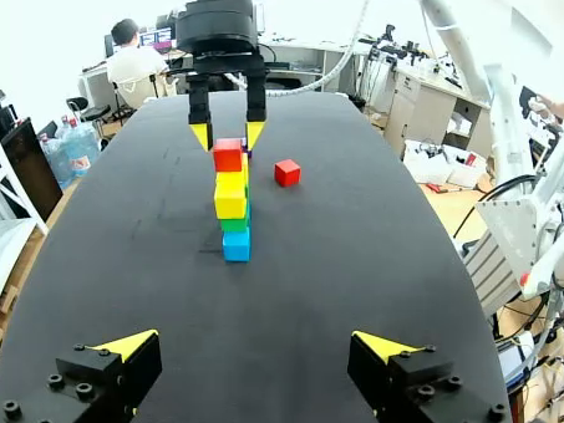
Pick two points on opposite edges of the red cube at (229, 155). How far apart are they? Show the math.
Real size: about 3.8 cm
Edges: (229, 138), (229, 171)
Size in the image = 171 - 138 = 33 px
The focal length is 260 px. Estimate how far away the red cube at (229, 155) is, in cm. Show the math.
Distance from the camera = focal length * real size / size in the image = 260 * 3.8 / 33 = 29.9 cm
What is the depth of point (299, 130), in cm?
57.1
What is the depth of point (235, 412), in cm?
21.0
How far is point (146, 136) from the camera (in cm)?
56.9
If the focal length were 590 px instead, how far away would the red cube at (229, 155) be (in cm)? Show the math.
Distance from the camera = focal length * real size / size in the image = 590 * 3.8 / 33 = 67.9 cm
